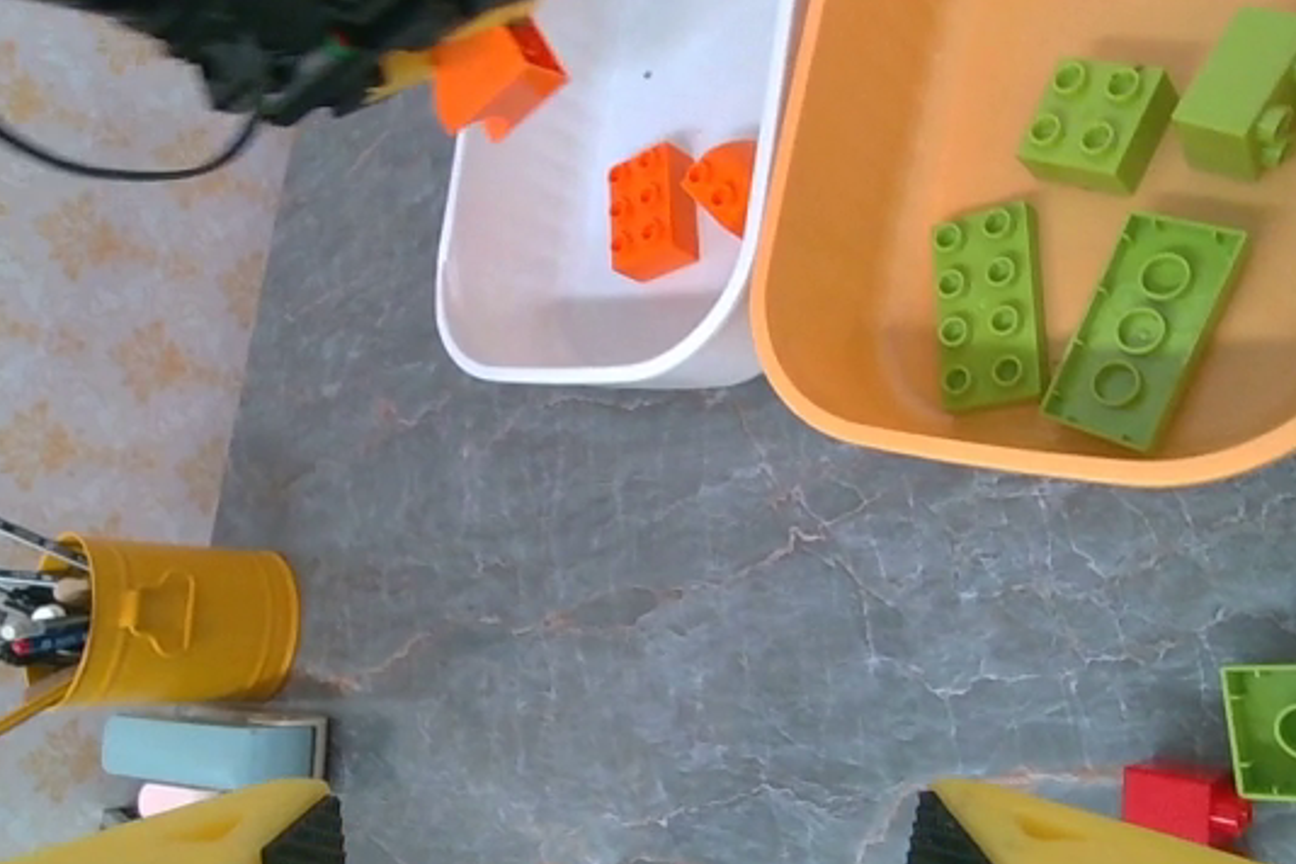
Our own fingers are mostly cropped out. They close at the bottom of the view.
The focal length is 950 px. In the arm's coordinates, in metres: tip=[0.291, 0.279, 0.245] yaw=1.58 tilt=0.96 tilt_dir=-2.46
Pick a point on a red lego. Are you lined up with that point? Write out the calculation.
Red lego: pixel (1185, 802)
Where the gripper would land if lowered straight down: (1178, 741)
Error right in the picture ~ 0.007 m
Error up in the picture ~ -0.012 m
Picture right, in the arm's axes = (cos(yaw), sin(yaw)) = (cos(1.58), sin(1.58)) = (-0.009, 1.000)
Picture up, in the arm's axes = (-sin(yaw), cos(yaw)) = (-1.000, -0.009)
Move = error right * picture right + error up * picture up = 0.007 * (-0.009, 1.000) + (-0.012) * (-1.000, -0.009) = (0.012, 0.007) m
Target = tip + move = (0.291, 0.279) + (0.012, 0.007) = (0.303, 0.286) m
Length of the move = sqrt(0.012**2 + 0.007**2) = 0.014 m
Lined up (within 0.02 m)? 0.014 < 0.02, so yes
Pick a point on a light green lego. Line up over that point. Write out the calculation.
Light green lego: pixel (1238, 120)
Where the gripper would land if lowered straight down: (1178, 741)
Error right in the picture ~ 0.041 m
Error up in the picture ~ 0.156 m
Picture right, in the arm's axes = (cos(yaw), sin(yaw)) = (cos(1.58), sin(1.58)) = (-0.009, 1.000)
Picture up, in the arm's axes = (-sin(yaw), cos(yaw)) = (-1.000, -0.009)
Move = error right * picture right + error up * picture up = 0.041 * (-0.009, 1.000) + 0.156 * (-1.000, -0.009) = (-0.156, 0.040) m
Target = tip + move = (0.291, 0.279) + (-0.156, 0.040) = (0.135, 0.319) m
Length of the move = sqrt((-0.156)**2 + 0.040**2) = 0.161 m
Lined up to begin with (within 0.02 m)? 0.161 >= 0.02, so no
